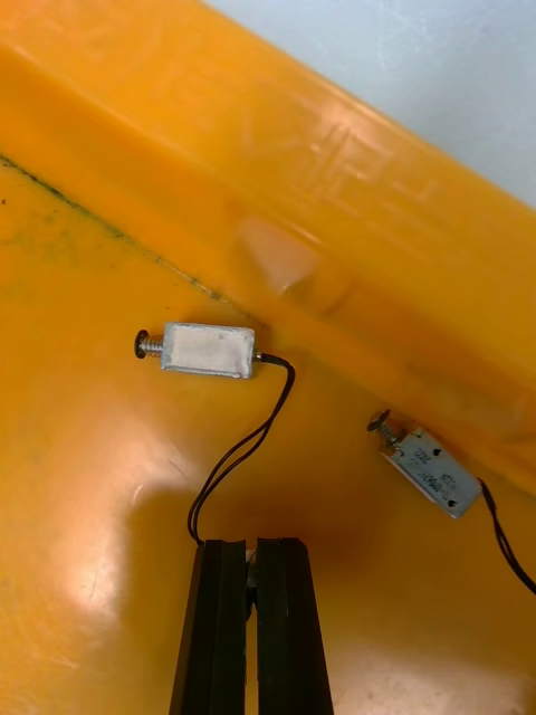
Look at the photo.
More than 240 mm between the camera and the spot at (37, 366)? No
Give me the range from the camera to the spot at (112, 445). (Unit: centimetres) I'd say 10.8 cm.
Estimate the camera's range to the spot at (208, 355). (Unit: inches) Roughly 3.9 in.
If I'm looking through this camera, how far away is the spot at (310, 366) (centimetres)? The depth is 10.8 cm.
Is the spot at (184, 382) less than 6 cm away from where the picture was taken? No
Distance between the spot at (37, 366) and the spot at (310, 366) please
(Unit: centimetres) About 6.8 cm.
